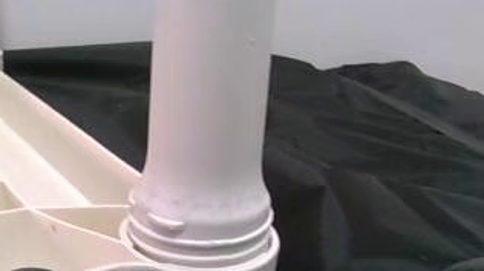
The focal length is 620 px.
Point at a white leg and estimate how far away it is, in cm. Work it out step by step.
Position in the image: (201, 204)
Opposite edges: (154, 63), (268, 68)
Apparent size = sqrt((268 - 154)^2 + (68 - 63)^2) = 114 px
True size: about 3.3 cm
Distance = focal length * true size / apparent size = 620 * 3.3 / 114 = 17.9 cm
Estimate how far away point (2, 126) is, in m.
0.371
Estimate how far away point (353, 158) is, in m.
0.360
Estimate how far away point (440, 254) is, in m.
0.247
